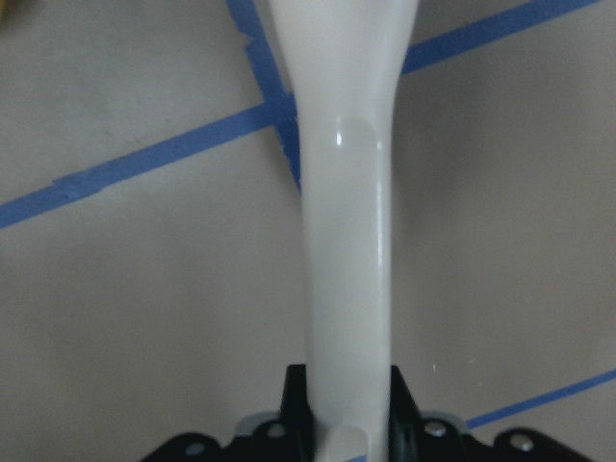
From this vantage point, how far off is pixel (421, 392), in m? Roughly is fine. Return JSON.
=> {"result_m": 0.28}
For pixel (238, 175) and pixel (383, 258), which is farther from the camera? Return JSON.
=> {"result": "pixel (238, 175)"}
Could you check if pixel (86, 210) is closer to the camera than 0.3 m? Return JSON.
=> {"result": true}
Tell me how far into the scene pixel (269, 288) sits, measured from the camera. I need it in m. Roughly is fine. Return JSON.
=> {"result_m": 0.23}
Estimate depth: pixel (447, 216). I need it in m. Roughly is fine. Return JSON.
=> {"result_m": 0.22}
